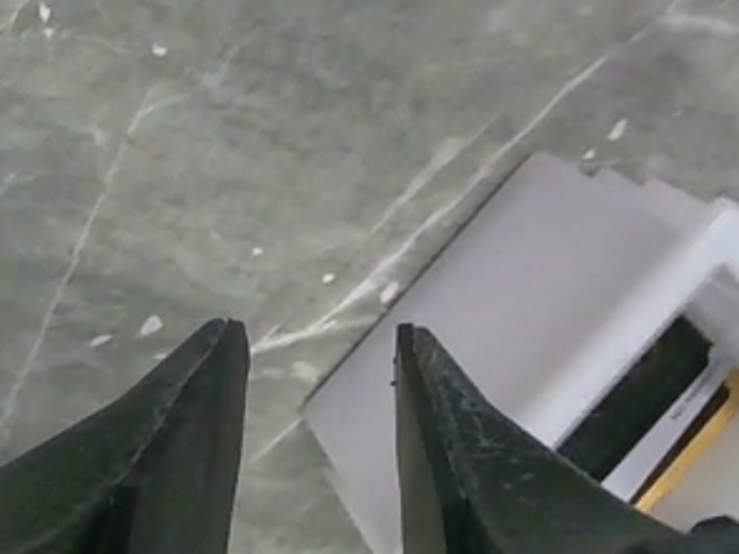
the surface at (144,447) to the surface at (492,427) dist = 3.8 centimetres
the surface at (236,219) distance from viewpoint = 25.0 centimetres
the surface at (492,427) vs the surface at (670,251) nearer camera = The surface at (492,427)
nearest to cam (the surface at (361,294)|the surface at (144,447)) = The surface at (144,447)
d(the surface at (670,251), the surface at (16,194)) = 14.8 centimetres
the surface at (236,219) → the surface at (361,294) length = 4.5 centimetres
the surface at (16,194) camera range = 22.5 centimetres
